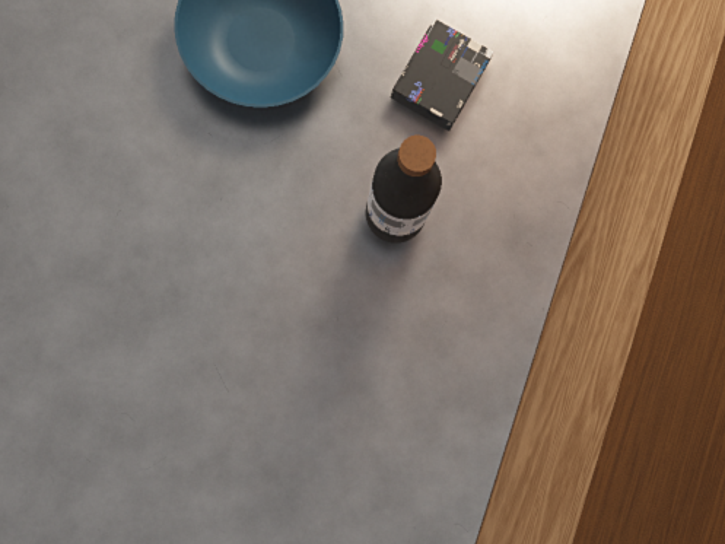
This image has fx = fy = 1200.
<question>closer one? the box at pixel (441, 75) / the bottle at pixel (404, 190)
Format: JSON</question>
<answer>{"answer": "bottle"}</answer>
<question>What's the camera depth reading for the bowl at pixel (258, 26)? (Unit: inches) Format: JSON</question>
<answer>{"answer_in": 47.3}</answer>
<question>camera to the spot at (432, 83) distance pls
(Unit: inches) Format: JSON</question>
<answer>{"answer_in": 46.3}</answer>
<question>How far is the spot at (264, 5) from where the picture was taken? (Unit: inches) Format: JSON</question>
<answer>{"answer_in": 47.5}</answer>
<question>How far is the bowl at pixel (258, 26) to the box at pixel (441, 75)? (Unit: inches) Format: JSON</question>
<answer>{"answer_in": 7.4}</answer>
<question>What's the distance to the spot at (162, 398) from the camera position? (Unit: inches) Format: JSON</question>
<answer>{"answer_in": 45.0}</answer>
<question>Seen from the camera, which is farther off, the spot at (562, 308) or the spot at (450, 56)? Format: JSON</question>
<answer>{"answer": "spot at (562, 308)"}</answer>
